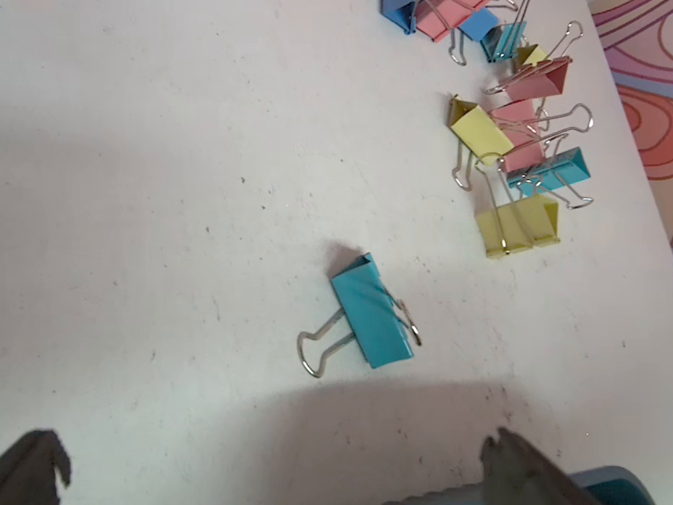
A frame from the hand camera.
Figure out whether point (59,383) or point (521,80) is nearer the camera. Answer in a sentence.
I'd say point (59,383).
Please report how much more distance separates the camera from point (642,420) than from point (186,38). Answer in a sentence.
I'd say 248 millimeters.
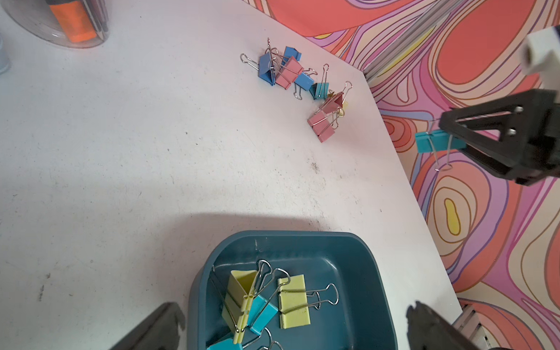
Figure out whether point (179,55) or point (86,43) is nearer the camera. Answer in a sentence.
I'd say point (86,43).
Please report how much more distance separates the camera from point (300,131) than from point (257,134). Answer in a sentence.
I'd say 72 millimeters.
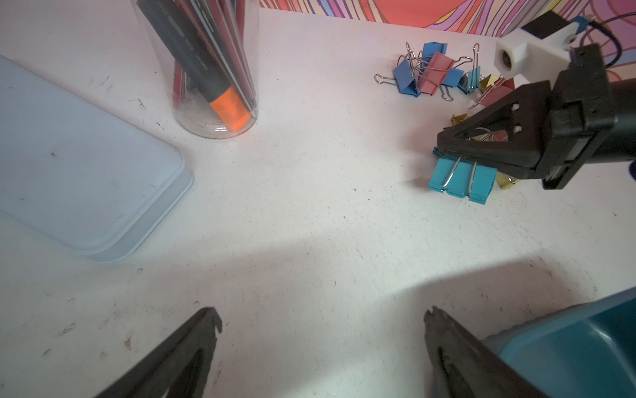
Figure out whether point (566,66) or point (114,159) is nearer the camera. Answer in a sentence.
I'd say point (114,159).
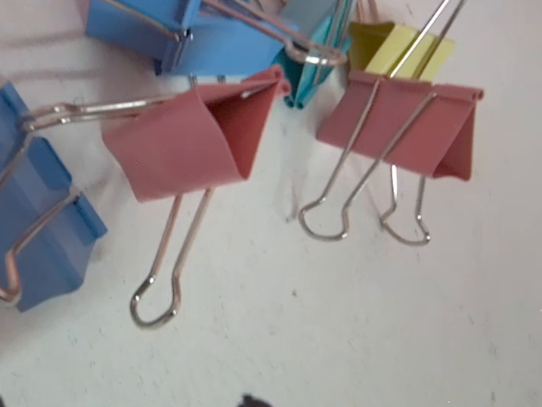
Figure out whether point (150,22) or point (240,29) is nearer the camera. Answer in a sentence.
I'd say point (150,22).
